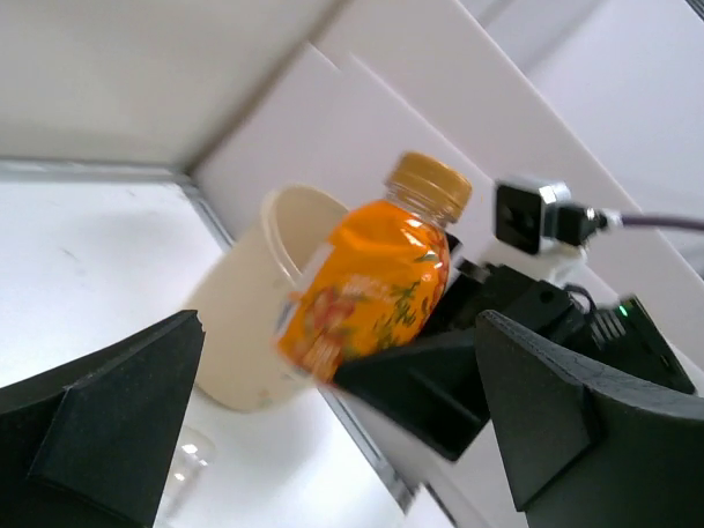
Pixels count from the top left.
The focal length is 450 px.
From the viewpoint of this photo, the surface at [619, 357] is 27 centimeters away.
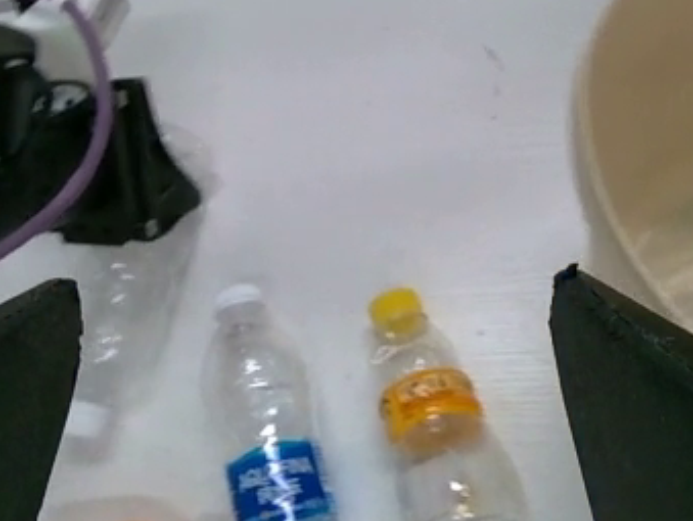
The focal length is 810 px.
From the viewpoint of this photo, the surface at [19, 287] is 60 centimeters away.
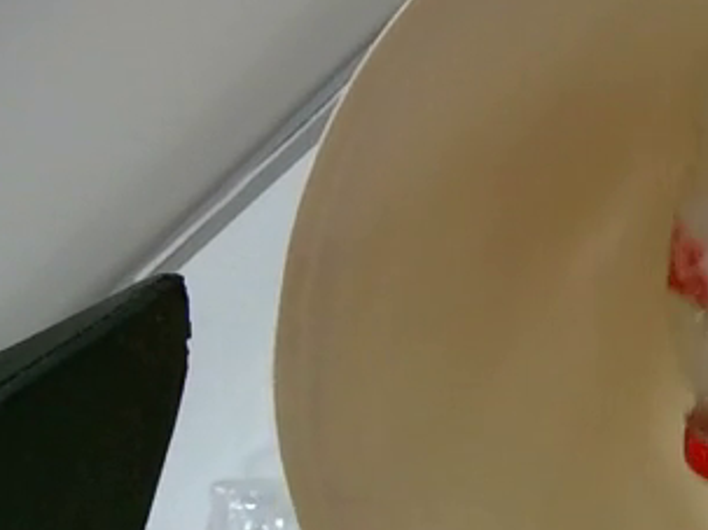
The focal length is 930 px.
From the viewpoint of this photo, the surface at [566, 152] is 32 centimeters away.
